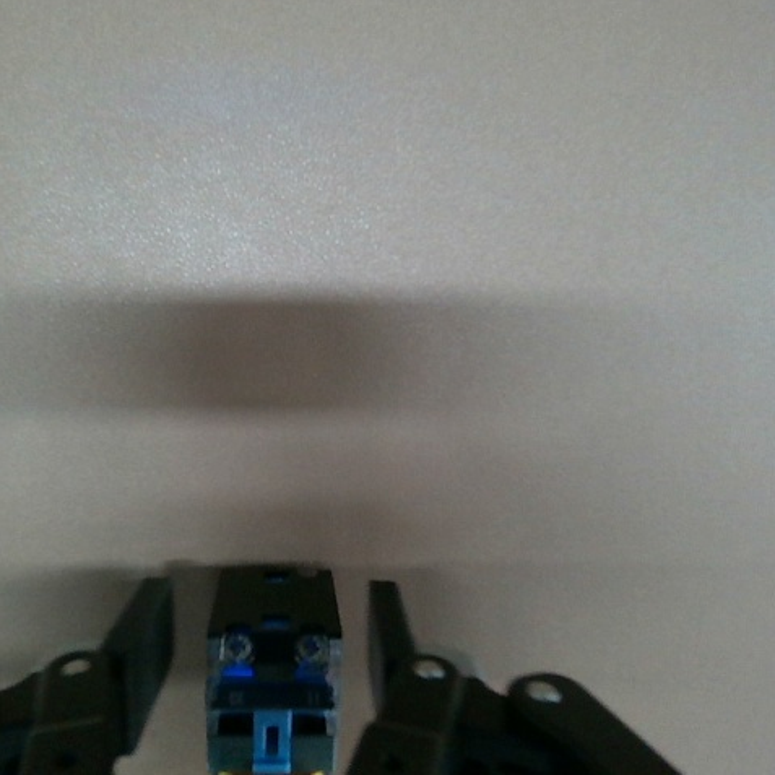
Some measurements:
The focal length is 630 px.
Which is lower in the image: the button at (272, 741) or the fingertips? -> The button at (272, 741).
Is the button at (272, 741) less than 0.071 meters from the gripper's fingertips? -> Yes.
